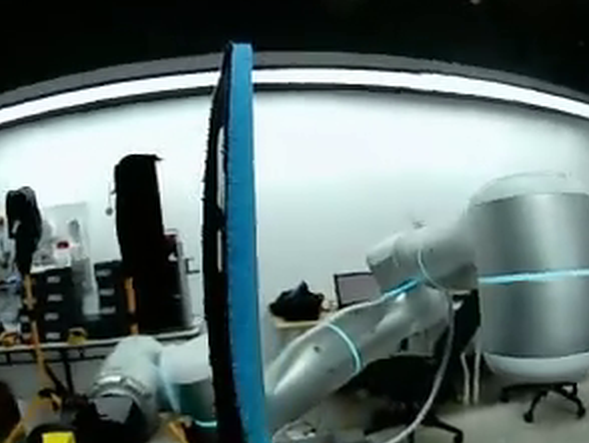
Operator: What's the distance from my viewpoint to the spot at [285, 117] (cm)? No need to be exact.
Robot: 338 cm
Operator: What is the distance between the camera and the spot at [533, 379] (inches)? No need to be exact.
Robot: 12 in
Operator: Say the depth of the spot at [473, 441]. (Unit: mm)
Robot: 2159 mm
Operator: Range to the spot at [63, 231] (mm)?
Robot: 3017 mm
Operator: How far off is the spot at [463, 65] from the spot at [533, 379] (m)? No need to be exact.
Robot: 3.54 m
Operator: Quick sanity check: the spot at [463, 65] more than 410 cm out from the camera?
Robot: Nope
